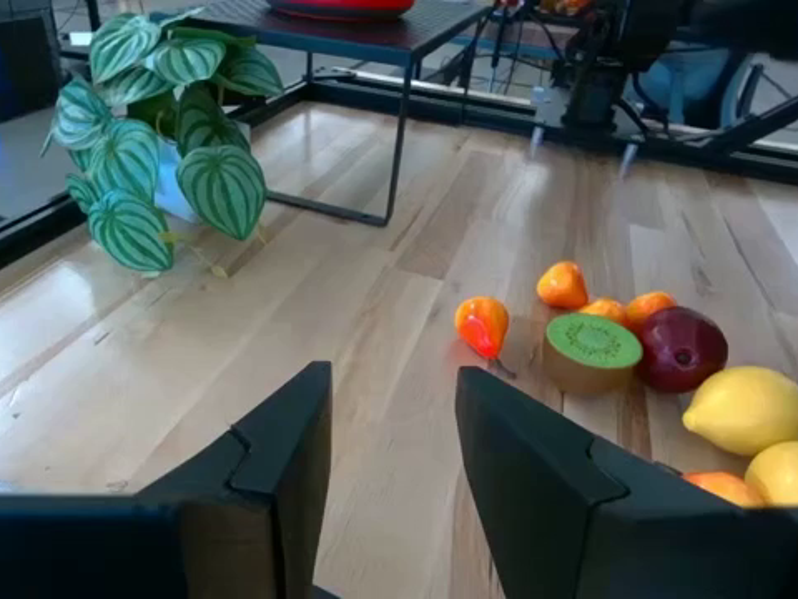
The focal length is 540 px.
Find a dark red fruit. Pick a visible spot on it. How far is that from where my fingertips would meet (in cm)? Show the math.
Where the fingertips would meet: pixel (398, 398), depth ≈ 11.0 cm
Dark red fruit: pixel (682, 338), depth ≈ 28.7 cm
Forward = object depth - fingertip depth = 28.7 - 11.0 = 17.7 cm
Right of the fingertips ≈ 16.9 cm
Down from the fingertips ≈ -0.1 cm
Total distance = √(forward² + right² + down²) = √(17.7² + 16.9² + (-0.1)²) = 24.5 cm
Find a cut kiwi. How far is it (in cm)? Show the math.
Position in the image: (594, 351)
Edges: (544, 353), (640, 353)
Span in the image = 640 - 544 = 96 px
Real span ≈ 4.9 cm
Depth = focal length · real span / span in the image = 540 · 4.9 / 96 = 27.6 cm
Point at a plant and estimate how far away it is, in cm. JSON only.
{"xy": [165, 65], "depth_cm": 35.4}
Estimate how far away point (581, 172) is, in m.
0.595
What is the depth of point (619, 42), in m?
0.578
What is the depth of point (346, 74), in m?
0.776
